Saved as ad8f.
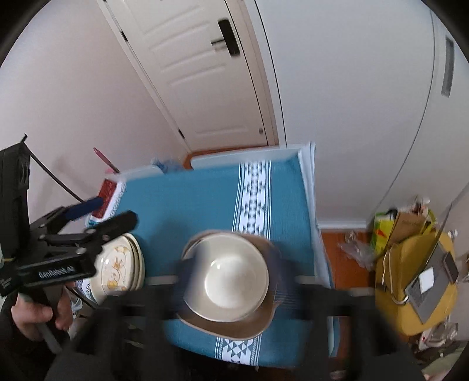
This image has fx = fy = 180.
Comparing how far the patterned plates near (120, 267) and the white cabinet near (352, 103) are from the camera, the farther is the white cabinet.
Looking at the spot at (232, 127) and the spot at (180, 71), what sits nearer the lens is the spot at (180, 71).
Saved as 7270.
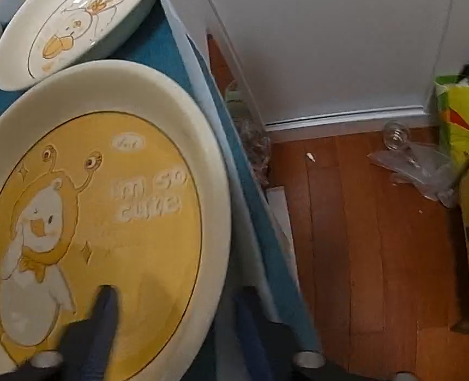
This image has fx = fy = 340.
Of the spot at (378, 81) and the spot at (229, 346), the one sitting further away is the spot at (378, 81).
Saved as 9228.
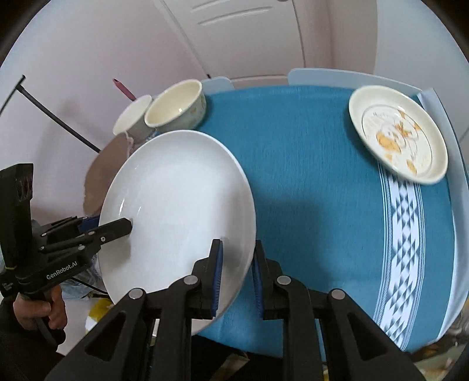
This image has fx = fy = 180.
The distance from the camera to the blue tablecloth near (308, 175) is 20.1 cm.
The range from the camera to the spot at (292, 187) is 20.2 cm.
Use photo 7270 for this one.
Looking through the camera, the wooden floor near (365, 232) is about 89.7 cm away.
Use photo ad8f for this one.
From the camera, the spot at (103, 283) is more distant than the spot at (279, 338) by 11.3 cm.
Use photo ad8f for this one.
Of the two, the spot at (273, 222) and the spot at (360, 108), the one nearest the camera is the spot at (273, 222).
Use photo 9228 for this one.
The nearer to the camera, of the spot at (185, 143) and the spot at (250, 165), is the spot at (185, 143).
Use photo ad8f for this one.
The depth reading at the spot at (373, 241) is 75.1 cm.
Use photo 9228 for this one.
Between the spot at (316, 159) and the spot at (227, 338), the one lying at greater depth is the spot at (316, 159).
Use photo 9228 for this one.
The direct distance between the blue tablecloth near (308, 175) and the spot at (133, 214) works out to 20.6 cm.
